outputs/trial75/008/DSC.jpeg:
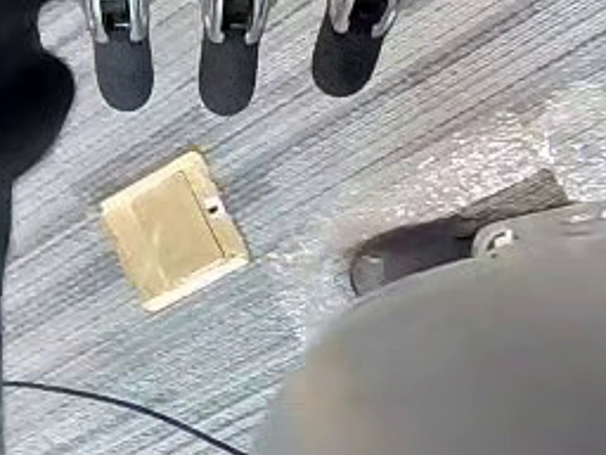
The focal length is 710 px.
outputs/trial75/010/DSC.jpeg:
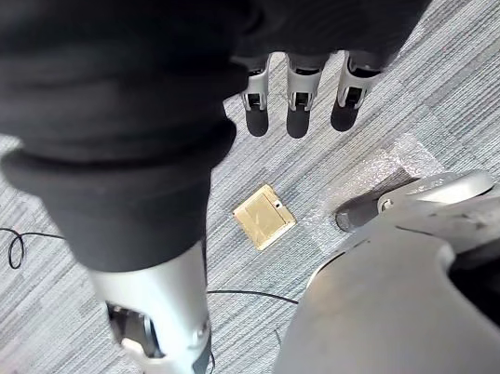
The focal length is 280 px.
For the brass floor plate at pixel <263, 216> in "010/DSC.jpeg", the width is 10.5 cm.
